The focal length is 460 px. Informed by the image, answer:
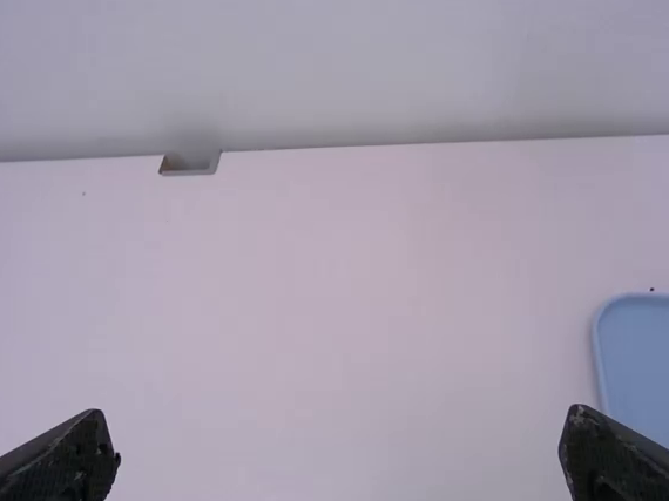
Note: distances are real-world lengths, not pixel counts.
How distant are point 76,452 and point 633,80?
1.581 feet

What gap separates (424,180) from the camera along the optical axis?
432mm

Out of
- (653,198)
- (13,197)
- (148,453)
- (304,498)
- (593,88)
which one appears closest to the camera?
(304,498)

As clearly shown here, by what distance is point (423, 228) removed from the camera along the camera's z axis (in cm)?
40.1

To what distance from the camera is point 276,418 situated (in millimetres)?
326

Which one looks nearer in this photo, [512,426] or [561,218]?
[512,426]

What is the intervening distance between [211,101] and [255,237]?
0.501 feet

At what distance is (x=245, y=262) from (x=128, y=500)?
19.9cm

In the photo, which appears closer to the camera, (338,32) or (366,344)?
(366,344)

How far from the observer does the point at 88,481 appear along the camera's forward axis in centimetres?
8.5

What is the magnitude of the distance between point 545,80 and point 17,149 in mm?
582

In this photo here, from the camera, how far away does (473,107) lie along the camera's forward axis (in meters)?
0.442

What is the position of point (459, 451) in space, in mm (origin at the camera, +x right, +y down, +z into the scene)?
(82, 132, 298)

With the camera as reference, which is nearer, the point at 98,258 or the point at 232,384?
the point at 232,384

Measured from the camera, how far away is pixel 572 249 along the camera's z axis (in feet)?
1.213

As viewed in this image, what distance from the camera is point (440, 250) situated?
15.20 inches

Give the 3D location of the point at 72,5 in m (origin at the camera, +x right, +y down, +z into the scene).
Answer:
(-0.222, -0.208, 0.392)

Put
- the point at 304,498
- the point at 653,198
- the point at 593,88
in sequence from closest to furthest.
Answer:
1. the point at 304,498
2. the point at 653,198
3. the point at 593,88

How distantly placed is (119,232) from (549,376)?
39.7cm

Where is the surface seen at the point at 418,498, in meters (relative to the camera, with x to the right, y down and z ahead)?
(0.053, 0.157, 0.286)

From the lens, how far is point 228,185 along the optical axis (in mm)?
463

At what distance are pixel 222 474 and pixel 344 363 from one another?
0.375 feet

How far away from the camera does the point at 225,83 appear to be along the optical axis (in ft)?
1.462
